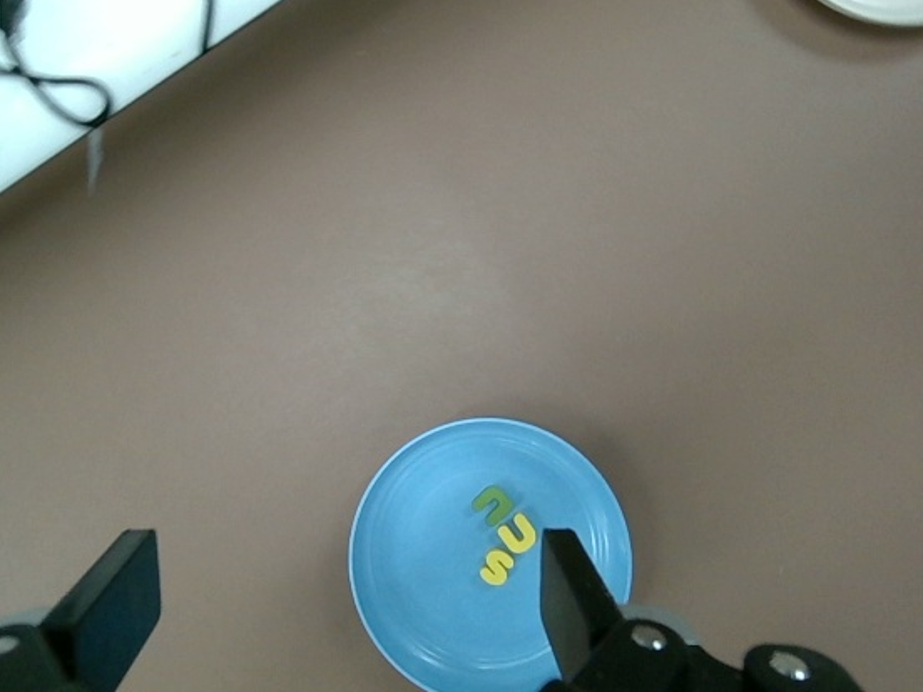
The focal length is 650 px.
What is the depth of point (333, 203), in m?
0.52
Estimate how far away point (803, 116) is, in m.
0.50
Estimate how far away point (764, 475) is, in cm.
47.1
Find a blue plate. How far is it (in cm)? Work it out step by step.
Position in the image: (452, 515)
Edge pixels: (390, 660), (576, 452)
Size in the image = sqrt((576 - 390)^2 + (660 - 452)^2) = 279 px
Real size: about 19.7 cm
Depth = focal length * real size / size in the image = 650 * 19.7 / 279 = 45.9 cm
